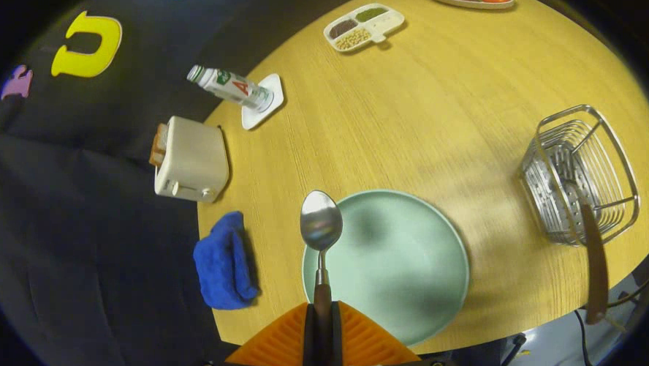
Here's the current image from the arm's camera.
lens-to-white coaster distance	48.5 centimeters
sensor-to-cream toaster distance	45.8 centimeters
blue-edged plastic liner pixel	blue-edged plastic liner not found
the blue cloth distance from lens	35.3 centimeters
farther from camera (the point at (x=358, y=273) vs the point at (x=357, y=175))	the point at (x=357, y=175)
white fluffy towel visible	no
